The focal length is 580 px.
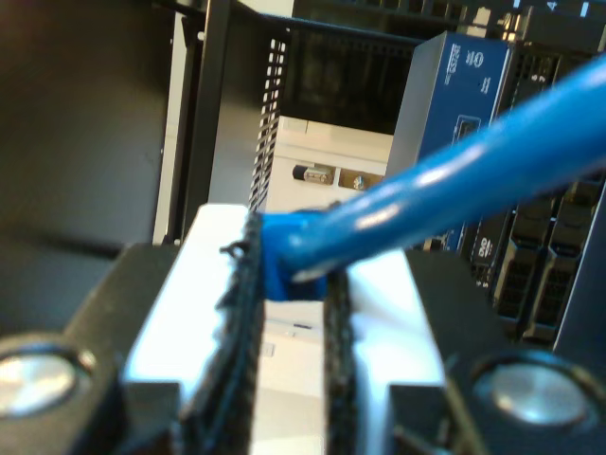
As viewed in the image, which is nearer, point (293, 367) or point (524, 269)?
point (524, 269)

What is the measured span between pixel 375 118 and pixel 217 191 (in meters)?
2.647

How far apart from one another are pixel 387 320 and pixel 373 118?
303.2 centimetres

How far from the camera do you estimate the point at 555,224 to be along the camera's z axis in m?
0.421

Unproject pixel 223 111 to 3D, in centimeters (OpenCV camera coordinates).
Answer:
(-6.7, -8.9, 45.3)

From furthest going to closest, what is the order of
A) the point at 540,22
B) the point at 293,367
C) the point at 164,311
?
the point at 293,367
the point at 540,22
the point at 164,311

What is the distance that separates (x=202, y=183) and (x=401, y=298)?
1.250ft

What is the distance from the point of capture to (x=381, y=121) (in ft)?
9.966

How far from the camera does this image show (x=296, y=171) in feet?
10.478

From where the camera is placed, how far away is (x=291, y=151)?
124.63 inches

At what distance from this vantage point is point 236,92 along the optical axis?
489 mm

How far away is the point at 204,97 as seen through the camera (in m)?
0.431

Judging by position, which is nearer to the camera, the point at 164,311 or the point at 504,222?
the point at 164,311

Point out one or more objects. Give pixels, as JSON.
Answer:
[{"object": "bright blue cable", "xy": [454, 180]}]

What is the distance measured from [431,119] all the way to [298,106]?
8.745 feet

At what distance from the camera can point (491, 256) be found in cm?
43.0

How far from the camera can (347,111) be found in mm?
3026

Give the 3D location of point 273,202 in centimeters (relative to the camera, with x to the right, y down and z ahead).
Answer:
(-20.7, -13.1, 324.9)
